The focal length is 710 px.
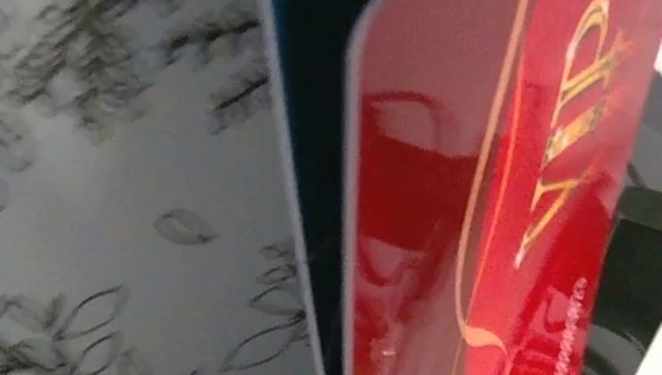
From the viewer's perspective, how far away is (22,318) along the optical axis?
65 millimetres

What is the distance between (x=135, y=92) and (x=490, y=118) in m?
0.032

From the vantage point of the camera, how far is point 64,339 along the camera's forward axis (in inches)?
2.67

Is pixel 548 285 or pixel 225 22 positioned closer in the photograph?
pixel 225 22

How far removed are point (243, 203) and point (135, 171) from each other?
0.037ft

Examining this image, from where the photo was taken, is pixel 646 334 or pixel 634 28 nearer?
pixel 634 28

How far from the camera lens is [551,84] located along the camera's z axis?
7.0 cm

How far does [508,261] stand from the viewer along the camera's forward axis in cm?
7.9

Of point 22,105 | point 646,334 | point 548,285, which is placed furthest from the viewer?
point 646,334

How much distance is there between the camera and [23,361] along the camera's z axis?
6.7cm

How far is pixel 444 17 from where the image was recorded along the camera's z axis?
59mm

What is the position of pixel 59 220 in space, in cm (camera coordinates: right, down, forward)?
(-2.4, 0.3, 6.4)

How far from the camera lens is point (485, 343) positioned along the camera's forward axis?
8.3cm

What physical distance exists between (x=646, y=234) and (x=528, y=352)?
0.031m

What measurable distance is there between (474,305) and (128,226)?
0.038 m

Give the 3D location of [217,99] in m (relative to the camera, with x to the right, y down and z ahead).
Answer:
(-0.010, -0.008, 0.067)

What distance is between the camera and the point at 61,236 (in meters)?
0.064

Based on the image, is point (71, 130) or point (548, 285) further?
point (548, 285)

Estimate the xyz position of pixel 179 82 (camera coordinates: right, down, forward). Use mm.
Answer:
(-13, -9, 65)

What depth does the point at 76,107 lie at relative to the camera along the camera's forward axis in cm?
6.1

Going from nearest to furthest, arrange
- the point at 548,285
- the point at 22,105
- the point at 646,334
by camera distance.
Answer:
1. the point at 22,105
2. the point at 548,285
3. the point at 646,334
